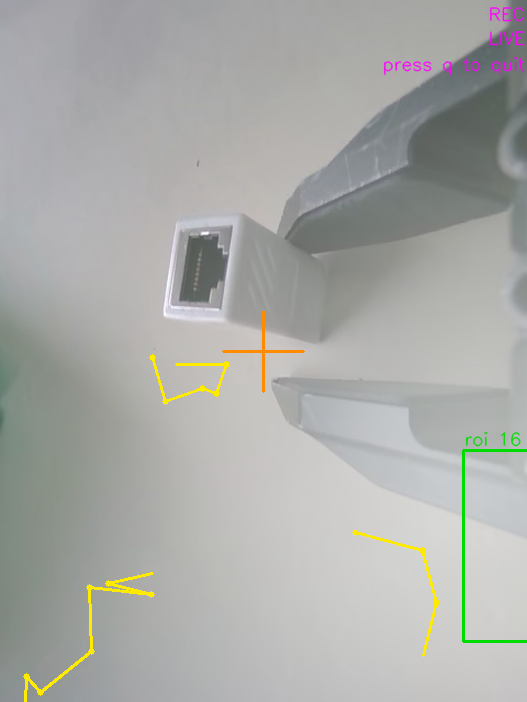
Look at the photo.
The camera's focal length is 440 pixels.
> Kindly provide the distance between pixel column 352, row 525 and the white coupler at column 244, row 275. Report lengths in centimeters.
About 6.3cm.
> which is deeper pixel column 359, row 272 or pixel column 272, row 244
Pixel column 359, row 272.
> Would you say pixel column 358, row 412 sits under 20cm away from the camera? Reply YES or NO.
YES.
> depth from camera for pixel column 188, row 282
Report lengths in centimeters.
About 8.1cm.
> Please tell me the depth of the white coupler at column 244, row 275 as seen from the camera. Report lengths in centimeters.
About 7.6cm.
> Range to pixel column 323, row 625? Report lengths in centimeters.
About 10.1cm.
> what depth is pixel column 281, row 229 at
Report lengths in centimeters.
About 8.9cm.
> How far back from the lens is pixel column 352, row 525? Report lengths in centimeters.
About 9.9cm.
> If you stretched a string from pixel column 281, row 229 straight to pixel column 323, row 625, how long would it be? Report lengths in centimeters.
About 9.1cm.
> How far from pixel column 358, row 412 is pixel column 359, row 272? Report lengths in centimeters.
About 4.8cm.
